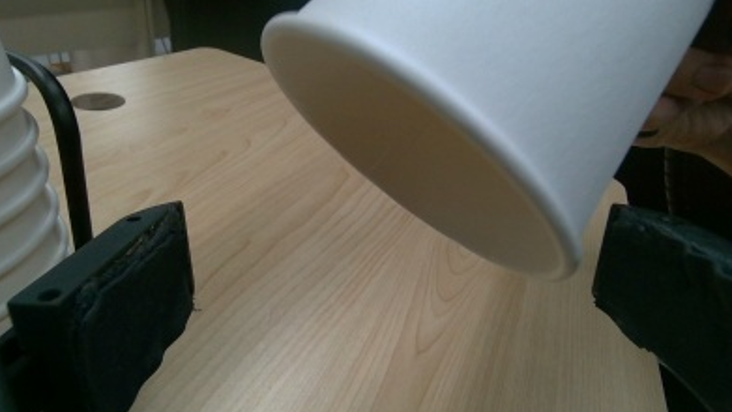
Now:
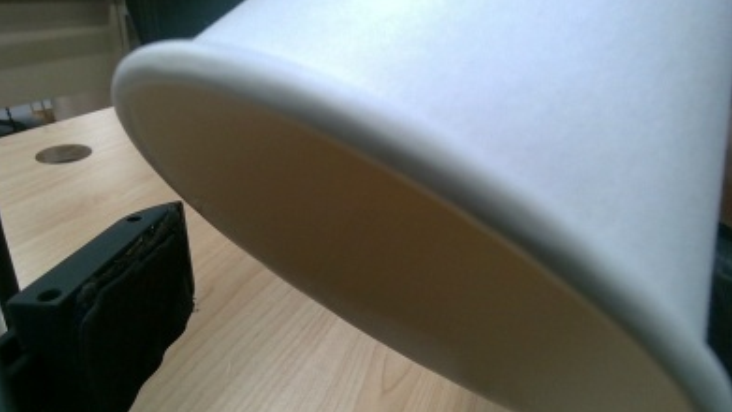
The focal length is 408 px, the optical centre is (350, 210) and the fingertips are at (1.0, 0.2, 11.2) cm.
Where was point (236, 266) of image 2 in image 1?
[273, 222]
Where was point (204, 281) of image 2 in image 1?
[237, 236]
